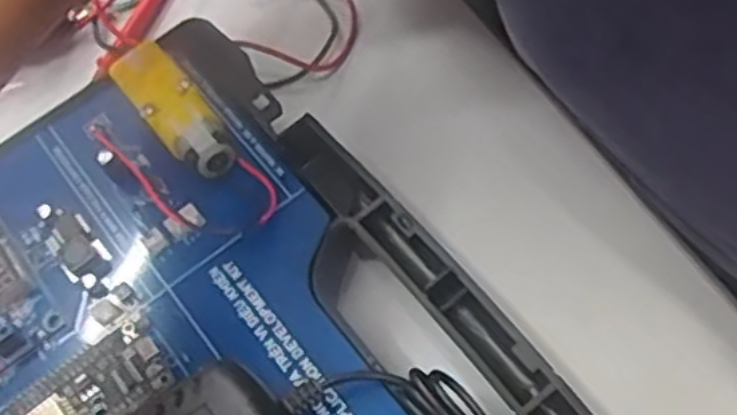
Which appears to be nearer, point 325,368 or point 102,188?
point 325,368

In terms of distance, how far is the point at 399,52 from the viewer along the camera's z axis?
15.70 inches

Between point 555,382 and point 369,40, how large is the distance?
0.204 meters

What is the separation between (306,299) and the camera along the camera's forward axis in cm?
30.6

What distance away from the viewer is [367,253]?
1.133ft

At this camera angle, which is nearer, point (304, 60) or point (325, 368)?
point (325, 368)

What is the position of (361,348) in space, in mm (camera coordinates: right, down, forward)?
(-2, 51, 289)

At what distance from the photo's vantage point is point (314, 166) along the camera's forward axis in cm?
35.4

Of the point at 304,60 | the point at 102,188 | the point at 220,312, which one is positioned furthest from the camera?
the point at 304,60

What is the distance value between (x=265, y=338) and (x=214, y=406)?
0.047m

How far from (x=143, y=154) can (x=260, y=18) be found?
0.371ft

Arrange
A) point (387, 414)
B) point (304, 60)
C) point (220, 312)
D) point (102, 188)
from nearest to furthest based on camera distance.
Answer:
1. point (387, 414)
2. point (220, 312)
3. point (102, 188)
4. point (304, 60)

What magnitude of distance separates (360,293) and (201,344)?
0.237 feet

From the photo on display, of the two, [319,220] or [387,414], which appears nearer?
[387,414]

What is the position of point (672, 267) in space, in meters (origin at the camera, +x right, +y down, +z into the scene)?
(0.126, 0.025, 0.323)

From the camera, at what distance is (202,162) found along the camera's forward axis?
12.62 inches

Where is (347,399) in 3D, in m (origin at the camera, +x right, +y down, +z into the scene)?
(-0.007, 0.068, 0.284)

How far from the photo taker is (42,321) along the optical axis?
31.9 centimetres

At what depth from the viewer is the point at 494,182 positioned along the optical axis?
0.351m

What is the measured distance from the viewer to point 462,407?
26.9 cm

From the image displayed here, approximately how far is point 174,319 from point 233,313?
2.2cm

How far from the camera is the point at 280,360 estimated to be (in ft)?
0.966

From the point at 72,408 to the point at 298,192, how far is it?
11.3 cm
